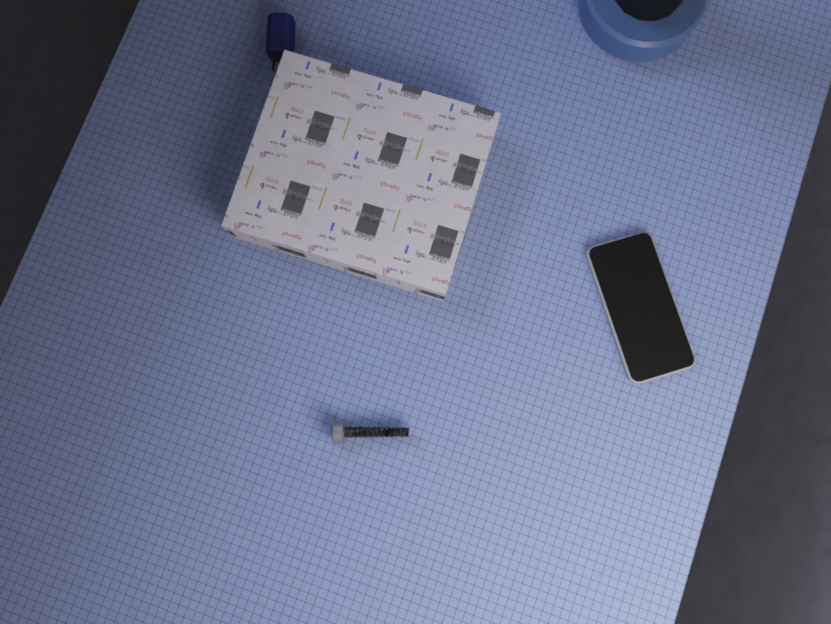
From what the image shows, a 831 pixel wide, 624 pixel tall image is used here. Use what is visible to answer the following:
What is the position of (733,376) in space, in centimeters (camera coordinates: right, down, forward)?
(32.1, 6.5, 62.4)

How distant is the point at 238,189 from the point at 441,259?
0.21 m

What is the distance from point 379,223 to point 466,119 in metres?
0.14

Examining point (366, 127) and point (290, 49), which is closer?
point (366, 127)

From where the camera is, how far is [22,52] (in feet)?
1.80

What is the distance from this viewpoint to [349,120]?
1.994ft

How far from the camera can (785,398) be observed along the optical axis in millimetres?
1051

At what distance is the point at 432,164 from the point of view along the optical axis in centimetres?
60.2

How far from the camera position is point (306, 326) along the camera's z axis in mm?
631

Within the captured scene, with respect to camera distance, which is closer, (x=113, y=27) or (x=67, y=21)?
(x=67, y=21)

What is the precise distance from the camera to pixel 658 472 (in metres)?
0.61

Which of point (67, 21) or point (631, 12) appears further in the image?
point (631, 12)

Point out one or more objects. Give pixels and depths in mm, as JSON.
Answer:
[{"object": "box", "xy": [362, 175], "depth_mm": 600}, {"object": "bolt", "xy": [364, 431], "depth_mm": 601}]

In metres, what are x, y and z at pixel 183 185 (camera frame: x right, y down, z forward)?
(-0.243, -0.133, 0.650)

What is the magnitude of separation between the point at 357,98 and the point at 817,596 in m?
0.86

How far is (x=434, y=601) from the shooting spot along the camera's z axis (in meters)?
0.60

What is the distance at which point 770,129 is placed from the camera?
2.162 ft

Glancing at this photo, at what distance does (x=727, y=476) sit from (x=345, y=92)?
98.5cm
